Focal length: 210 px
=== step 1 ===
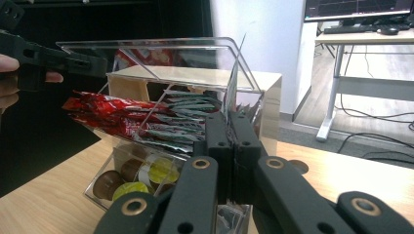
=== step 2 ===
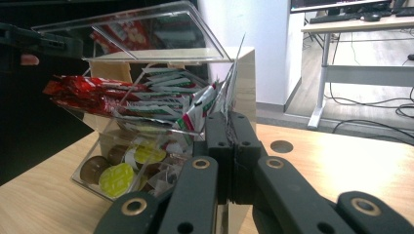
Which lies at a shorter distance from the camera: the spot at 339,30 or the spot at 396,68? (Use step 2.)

The closer one is the spot at 339,30.

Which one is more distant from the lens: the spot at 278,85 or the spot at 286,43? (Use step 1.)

It's the spot at 286,43.

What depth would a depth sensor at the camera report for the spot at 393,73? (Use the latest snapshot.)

About 1.49 metres.

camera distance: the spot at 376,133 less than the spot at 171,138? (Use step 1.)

No.

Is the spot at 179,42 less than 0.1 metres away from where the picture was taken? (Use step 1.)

No.

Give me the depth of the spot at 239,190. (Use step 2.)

The depth is 0.08 metres.

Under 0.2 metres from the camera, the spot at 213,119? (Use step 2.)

Yes.

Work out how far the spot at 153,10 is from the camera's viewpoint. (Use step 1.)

1.57 metres or so.

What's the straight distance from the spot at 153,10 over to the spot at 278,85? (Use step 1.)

Somewhere around 1.59 metres.

